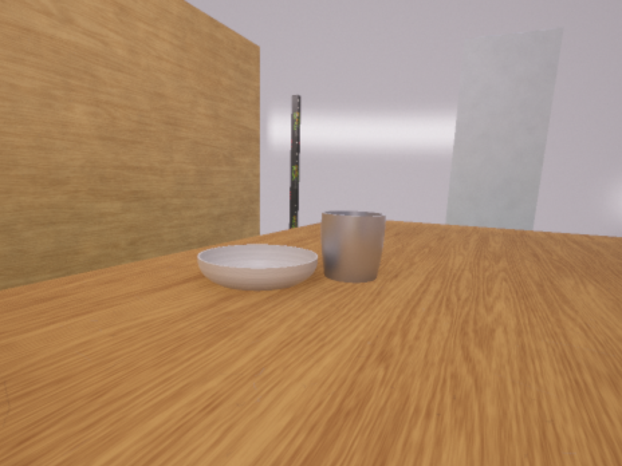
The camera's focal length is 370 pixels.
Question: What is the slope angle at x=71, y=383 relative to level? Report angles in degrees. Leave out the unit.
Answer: 0

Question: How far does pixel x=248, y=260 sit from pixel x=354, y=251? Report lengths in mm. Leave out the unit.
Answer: 144

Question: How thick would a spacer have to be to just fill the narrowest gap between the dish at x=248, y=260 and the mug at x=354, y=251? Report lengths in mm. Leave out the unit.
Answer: 8

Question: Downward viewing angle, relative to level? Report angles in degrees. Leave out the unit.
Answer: 8

